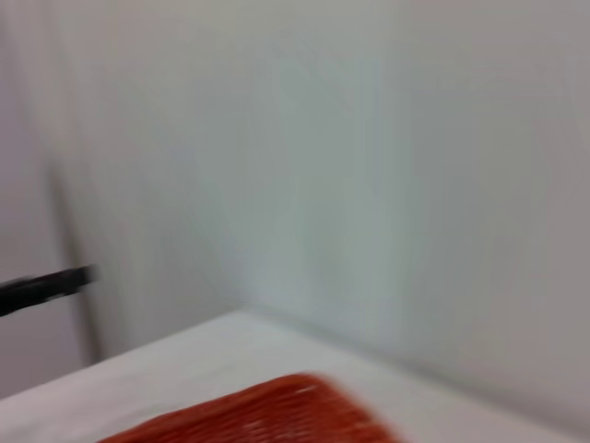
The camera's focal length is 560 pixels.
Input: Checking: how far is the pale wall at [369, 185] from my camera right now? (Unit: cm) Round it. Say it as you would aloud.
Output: fifty-seven centimetres
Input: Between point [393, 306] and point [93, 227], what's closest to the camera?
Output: point [393, 306]
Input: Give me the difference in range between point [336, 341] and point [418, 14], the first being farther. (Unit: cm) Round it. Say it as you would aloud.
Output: twenty-one centimetres
